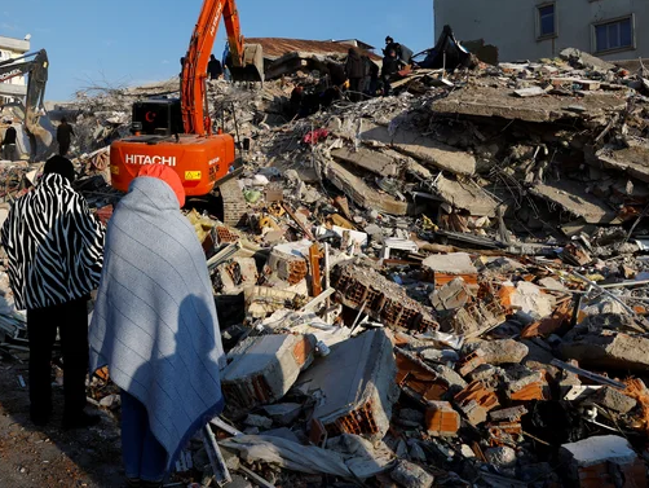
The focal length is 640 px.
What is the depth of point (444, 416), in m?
3.613
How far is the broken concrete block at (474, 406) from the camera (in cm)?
378.3
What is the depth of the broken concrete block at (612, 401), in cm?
360.5
